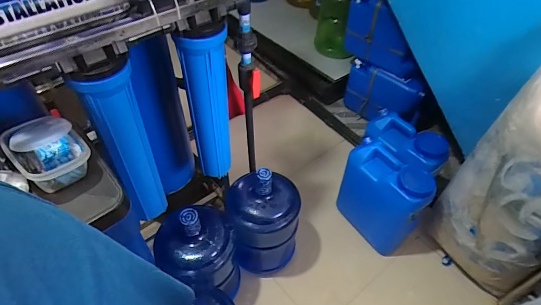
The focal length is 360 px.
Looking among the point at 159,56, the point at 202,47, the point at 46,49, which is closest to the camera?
the point at 46,49

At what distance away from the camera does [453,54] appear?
131.7cm

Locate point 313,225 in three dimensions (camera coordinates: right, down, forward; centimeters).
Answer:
(18.2, 31.0, 151.8)

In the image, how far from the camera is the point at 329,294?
1.48 metres

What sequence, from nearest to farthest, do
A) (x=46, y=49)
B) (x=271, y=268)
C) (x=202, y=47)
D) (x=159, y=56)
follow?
1. (x=46, y=49)
2. (x=202, y=47)
3. (x=159, y=56)
4. (x=271, y=268)

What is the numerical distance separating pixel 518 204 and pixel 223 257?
845 mm

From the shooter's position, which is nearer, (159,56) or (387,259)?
(159,56)

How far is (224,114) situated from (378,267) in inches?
35.34

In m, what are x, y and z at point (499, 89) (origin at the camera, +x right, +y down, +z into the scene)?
(0.769, -0.212, 1.195)

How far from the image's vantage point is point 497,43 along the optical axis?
1.17m

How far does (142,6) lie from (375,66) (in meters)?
1.25

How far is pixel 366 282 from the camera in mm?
1429

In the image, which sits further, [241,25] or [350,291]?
[350,291]

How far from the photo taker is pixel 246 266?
131.8cm

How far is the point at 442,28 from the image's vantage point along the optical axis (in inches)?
50.97

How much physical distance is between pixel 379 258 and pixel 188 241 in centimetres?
79.8

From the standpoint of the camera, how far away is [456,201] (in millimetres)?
1224

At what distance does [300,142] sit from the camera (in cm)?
179.5

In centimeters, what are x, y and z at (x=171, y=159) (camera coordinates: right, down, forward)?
(-36.6, 2.7, 131.2)

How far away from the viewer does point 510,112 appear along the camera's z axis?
41.24 inches

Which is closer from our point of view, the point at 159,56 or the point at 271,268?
the point at 159,56

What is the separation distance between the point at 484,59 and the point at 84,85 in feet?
4.06

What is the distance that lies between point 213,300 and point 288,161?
98.4 cm
